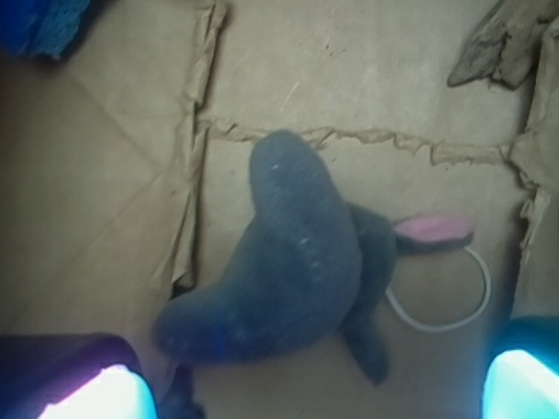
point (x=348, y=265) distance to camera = 10.0 centimetres.
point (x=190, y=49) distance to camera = 13.8 centimetres.
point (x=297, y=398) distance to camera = 14.9 centimetres.
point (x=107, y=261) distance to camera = 14.8 centimetres.
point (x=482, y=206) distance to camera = 13.8 centimetres.
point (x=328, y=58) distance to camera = 13.8 centimetres.
